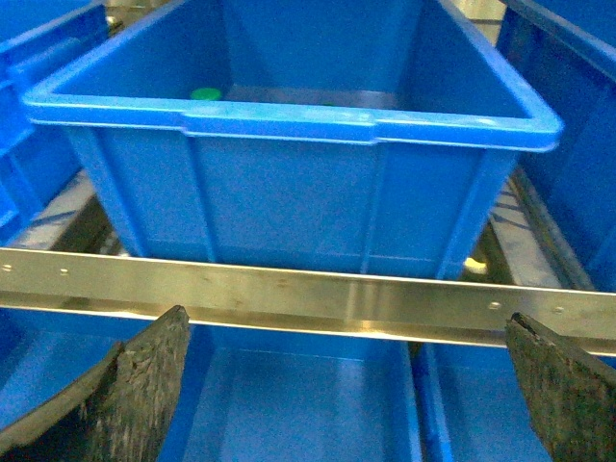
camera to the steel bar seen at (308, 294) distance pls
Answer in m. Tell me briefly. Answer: I'd say 0.310 m.
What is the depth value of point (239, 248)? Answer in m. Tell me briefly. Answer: 0.332 m.
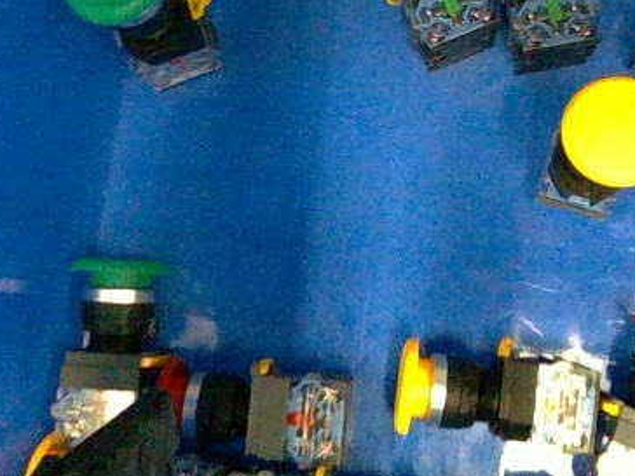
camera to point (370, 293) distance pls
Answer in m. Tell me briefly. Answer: I'd say 0.295 m.
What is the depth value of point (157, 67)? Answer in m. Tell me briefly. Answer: 0.304 m.
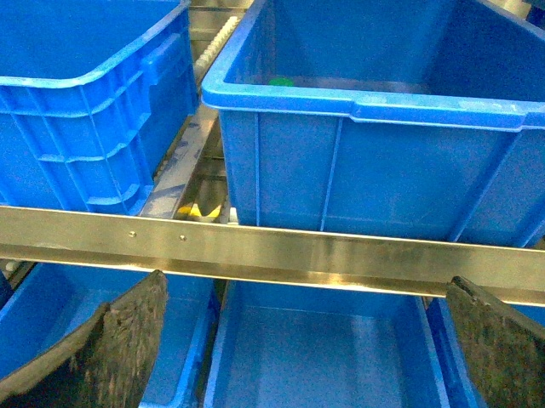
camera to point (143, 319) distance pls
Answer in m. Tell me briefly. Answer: I'd say 0.086 m.
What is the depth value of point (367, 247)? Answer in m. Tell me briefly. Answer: 0.319 m.
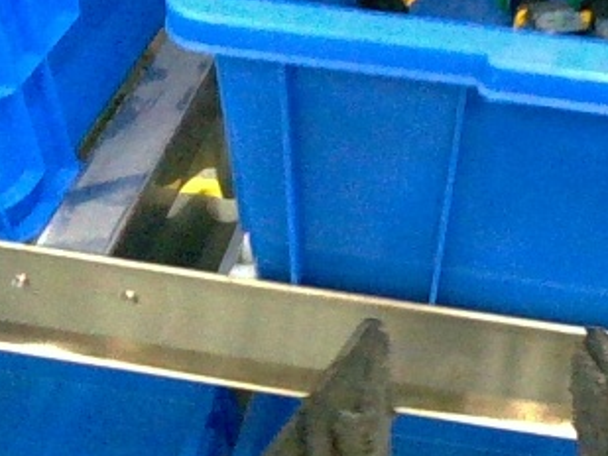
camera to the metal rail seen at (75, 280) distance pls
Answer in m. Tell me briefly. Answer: I'd say 0.376 m.
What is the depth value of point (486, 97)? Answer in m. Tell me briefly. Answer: 0.267 m.
